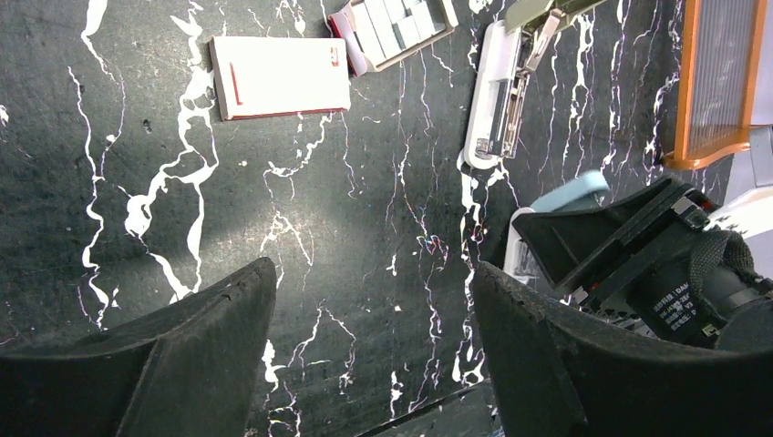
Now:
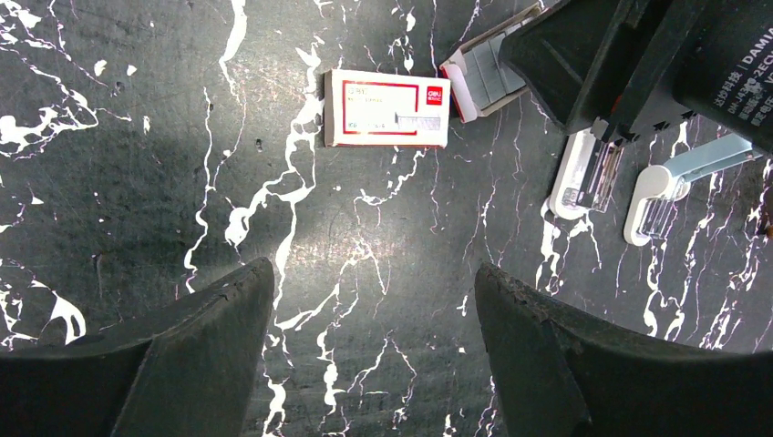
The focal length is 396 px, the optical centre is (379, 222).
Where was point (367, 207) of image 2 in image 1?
[279, 179]
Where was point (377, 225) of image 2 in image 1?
[292, 196]
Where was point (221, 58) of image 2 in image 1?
[83, 33]
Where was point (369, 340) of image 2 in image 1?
[302, 313]
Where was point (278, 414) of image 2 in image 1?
hidden
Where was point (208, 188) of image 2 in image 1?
[95, 178]
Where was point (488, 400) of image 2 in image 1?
[429, 351]
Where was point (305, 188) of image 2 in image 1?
[208, 166]
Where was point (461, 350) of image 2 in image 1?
[397, 308]
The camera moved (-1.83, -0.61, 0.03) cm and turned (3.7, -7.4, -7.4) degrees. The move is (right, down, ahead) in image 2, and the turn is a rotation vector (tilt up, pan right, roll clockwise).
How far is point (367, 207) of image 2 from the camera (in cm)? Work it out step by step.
Match in image 1: (279, 179)
Lens distortion: small
Corrected for the turn = (279, 179) rotated by (-3.7, 7.4, 7.4) degrees = (337, 196)
Parallax in x = 337 − 367 = -30 px
Pixels from centre = 337 − 379 = -42 px
Depth = (focal length × move right − pixels from centre × move ahead) ÷ parallax = (396 × (-1.83) − (-42) × 0.03) ÷ (-30) = (-724.68 − (-1.26)) ÷ (-30) = -723.42 ÷ (-30) = 24.1 cm
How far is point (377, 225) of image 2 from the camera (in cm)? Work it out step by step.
Match in image 1: (292, 196)
Lens distortion: small
Corrected for the turn = (292, 196) rotated by (-3.7, 7.4, 7.4) degrees = (347, 214)
Parallax in x = 347 − 377 = -30 px
Pixels from centre = 347 − 379 = -32 px
Depth = (focal length × move right − pixels from centre × move ahead) ÷ parallax = (396 × (-1.83) − (-32) × 0.03) ÷ (-30) = (-724.68 − (-0.96)) ÷ (-30) = -723.72 ÷ (-30) = 24.1 cm
